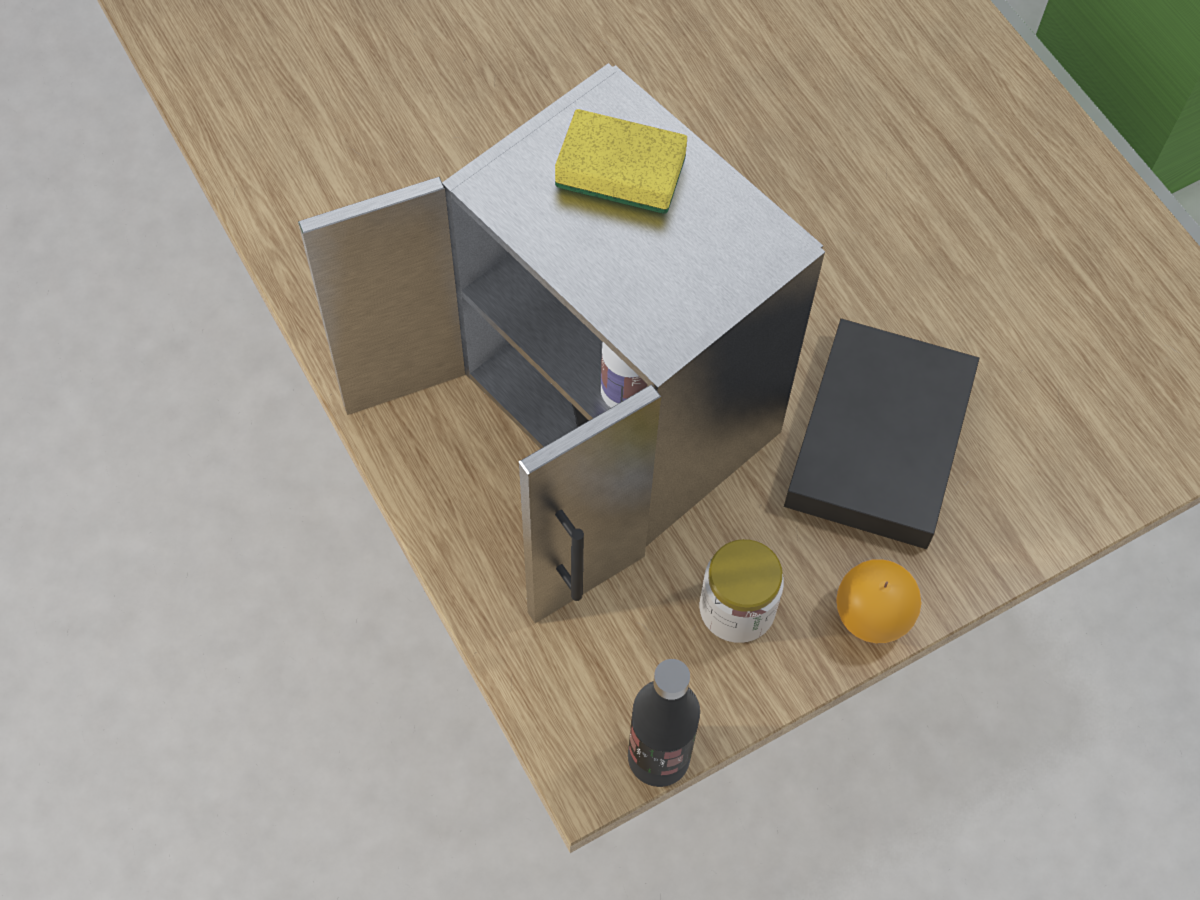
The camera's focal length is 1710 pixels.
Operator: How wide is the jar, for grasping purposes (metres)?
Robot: 0.07 m
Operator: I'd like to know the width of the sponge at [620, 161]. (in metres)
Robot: 0.07 m
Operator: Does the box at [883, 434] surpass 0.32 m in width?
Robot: no
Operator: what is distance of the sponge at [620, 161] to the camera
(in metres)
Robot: 1.49 m
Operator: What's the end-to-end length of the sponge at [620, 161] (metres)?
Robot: 0.11 m
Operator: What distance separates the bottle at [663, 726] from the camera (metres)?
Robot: 1.48 m
